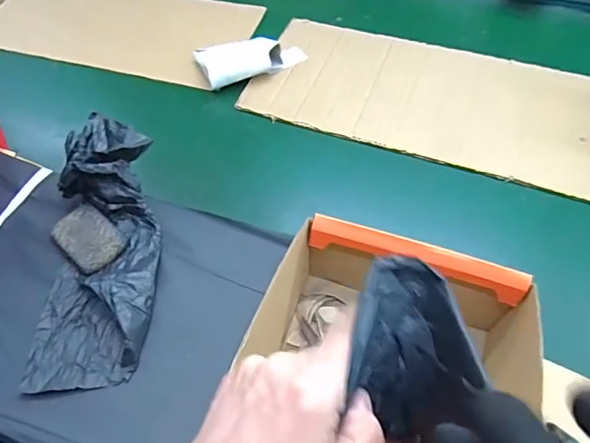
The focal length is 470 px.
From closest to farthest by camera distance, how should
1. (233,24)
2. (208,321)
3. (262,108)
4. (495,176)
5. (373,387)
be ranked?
(373,387) → (208,321) → (495,176) → (262,108) → (233,24)

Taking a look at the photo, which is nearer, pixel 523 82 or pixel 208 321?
pixel 208 321

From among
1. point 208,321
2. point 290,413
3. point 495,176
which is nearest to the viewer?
point 290,413

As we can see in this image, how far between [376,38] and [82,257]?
64.0 cm

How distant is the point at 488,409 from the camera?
19.2 centimetres

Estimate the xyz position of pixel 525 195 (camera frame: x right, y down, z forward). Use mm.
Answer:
(297, -33, 637)

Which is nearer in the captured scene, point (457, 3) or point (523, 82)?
point (523, 82)

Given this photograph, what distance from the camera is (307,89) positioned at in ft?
2.539

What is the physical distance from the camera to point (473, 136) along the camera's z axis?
704mm

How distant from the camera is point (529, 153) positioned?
0.682m

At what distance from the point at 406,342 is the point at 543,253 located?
0.448 meters

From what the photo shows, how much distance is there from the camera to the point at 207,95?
0.757 m

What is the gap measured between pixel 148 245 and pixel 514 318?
1.112 ft

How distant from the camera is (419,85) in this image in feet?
2.527

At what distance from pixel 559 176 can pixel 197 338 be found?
1.709ft

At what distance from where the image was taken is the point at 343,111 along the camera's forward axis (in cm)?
74.1

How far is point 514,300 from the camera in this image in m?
0.421

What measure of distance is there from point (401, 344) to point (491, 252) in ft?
1.463

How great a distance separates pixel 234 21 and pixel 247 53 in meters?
0.142

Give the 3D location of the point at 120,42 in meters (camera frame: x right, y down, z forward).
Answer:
(-0.351, -0.360, 0.933)

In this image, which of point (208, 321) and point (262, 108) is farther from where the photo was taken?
point (262, 108)

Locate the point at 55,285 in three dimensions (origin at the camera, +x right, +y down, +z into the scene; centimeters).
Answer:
(-22.4, 6.0, 42.9)

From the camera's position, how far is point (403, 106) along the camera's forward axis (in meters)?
0.745
